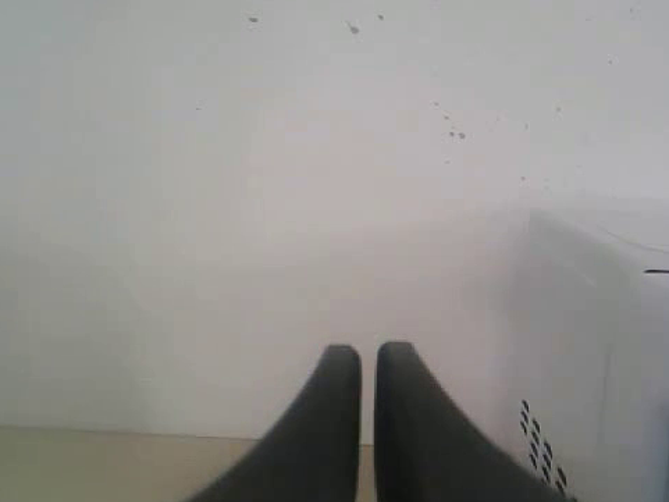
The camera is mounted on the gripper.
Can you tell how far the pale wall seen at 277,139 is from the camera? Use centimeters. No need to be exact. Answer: 62cm
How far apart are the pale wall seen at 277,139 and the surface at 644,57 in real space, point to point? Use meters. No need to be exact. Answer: 0.33m
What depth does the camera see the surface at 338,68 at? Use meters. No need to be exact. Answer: 0.61m
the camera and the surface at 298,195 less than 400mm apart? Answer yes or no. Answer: No
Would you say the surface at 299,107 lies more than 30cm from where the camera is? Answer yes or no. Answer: Yes
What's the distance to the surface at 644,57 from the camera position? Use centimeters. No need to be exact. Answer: 59cm
